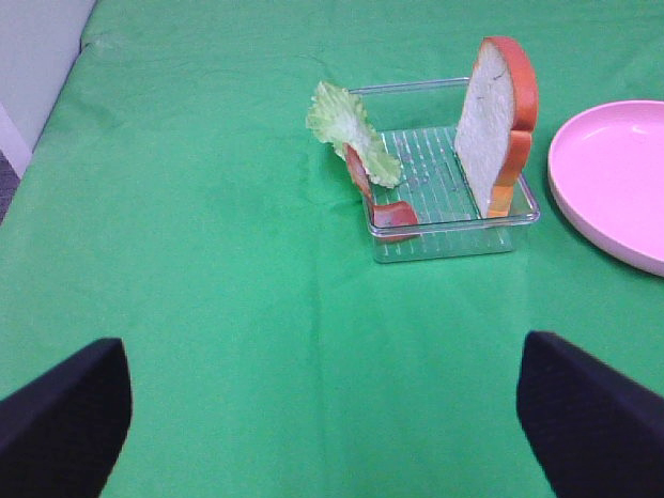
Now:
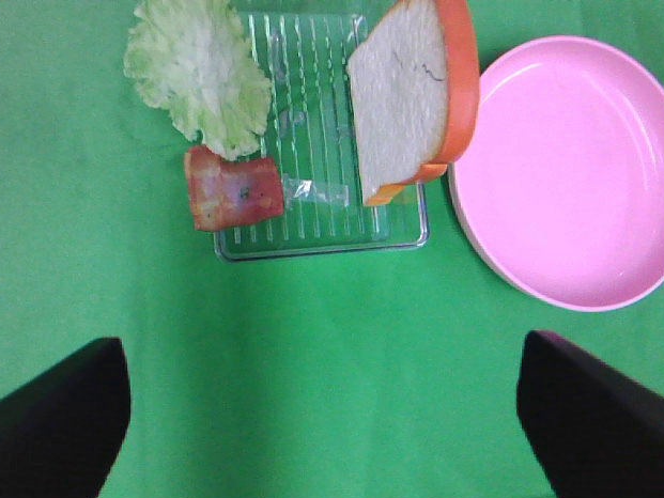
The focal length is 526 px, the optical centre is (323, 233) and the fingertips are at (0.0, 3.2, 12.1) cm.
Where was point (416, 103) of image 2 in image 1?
[496, 104]
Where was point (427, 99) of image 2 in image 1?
[500, 92]
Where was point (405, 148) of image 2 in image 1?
[497, 139]
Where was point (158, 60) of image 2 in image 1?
[325, 123]
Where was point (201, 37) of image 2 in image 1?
[350, 120]
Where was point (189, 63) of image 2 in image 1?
[343, 128]
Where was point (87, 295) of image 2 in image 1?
[279, 290]
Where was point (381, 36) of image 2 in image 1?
[468, 100]
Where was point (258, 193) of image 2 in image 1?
[398, 221]
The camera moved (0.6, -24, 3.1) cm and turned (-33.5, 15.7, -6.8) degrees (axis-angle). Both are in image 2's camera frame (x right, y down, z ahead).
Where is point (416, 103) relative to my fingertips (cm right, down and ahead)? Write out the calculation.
Match in image 1: (496, 104)
Lens distortion: small
Corrected for the turn = (496, 104) rotated by (33.5, -15.7, 6.8) degrees = (419, -284)
Disparity in y = -284 - 103 = -387 px
Pixels from centre = -284 - 233 = -517 px
Depth = (focal length × move down - pixels from centre × move ahead) / disparity = (526 × (-24) - (-517) × 3.1) / (-387) = (-12624 - (-1602.7)) / (-387) = -11021.3 / (-387) = 28.5 cm
Right of the camera = (x - centre x) × depth / focal length = (416 - 323) × 28.5 / 526 = 5.0 cm
Down from the camera = (y - centre y) × depth / focal length = (103 - 233) × 28.5 / 526 = -7.0 cm
Offset = (right, down, depth) - fingertips = (5.0, -7.0, 28.5) - (0.0, 3.2, 12.1) = (5.0, -10.2, 16.4) cm
Between the fingers? no
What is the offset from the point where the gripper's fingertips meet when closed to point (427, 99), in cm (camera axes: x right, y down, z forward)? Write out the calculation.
Match in image 1: (500, 92)
Lens distortion: small
Corrected for the turn = (500, 92) rotated by (33.5, -15.7, 6.8) degrees = (428, -304)
Disparity in y = -304 - 99 = -403 px
Pixels from centre = -304 - 233 = -537 px
Depth = (focal length × move down - pixels from centre × move ahead) / disparity = (526 × (-24) - (-537) × 3.1) / (-403) = (-12624 - (-1664.7)) / (-403) = -10959.3 / (-403) = 27.2 cm
Right of the camera = (x - centre x) × depth / focal length = (427 - 323) × 27.2 / 526 = 5.4 cm
Down from the camera = (y - centre y) × depth / focal length = (99 - 233) × 27.2 / 526 = -6.9 cm
Offset = (right, down, depth) - fingertips = (5.4, -6.9, 27.2) - (0.0, 3.2, 12.1) = (5.4, -10.1, 15.1) cm
Between the fingers? no
